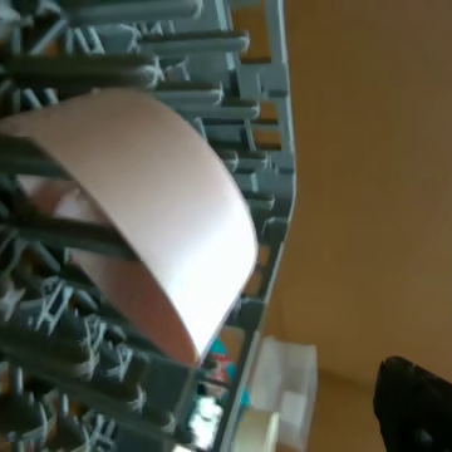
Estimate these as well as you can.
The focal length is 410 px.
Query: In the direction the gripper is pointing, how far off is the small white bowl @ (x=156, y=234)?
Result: 0.042 m
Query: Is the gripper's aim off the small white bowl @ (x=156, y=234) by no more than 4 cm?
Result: yes
